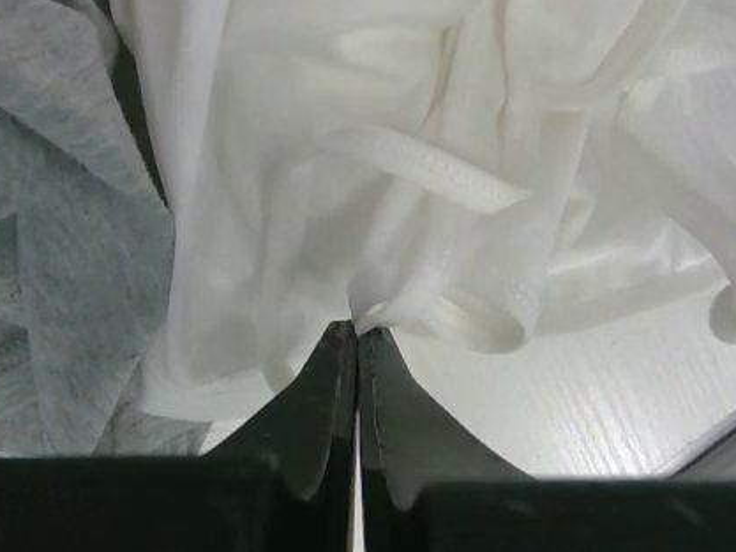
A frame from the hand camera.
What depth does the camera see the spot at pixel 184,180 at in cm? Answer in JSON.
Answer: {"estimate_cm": 13.7}
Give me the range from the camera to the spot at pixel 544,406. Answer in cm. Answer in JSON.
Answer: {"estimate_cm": 23.3}
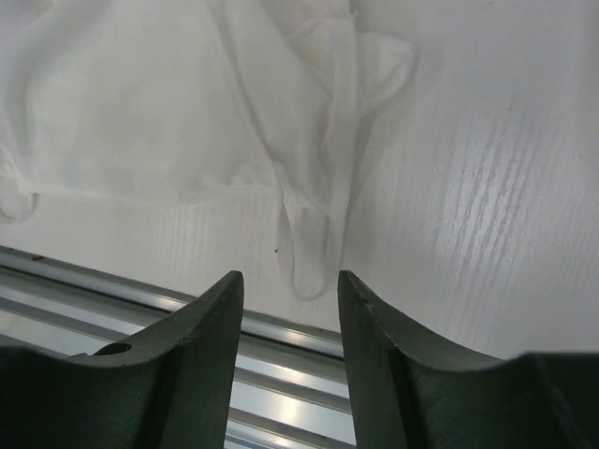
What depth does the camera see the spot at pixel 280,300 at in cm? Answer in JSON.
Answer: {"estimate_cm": 21.2}
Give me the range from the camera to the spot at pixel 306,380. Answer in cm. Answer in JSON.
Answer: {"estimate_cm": 21.9}
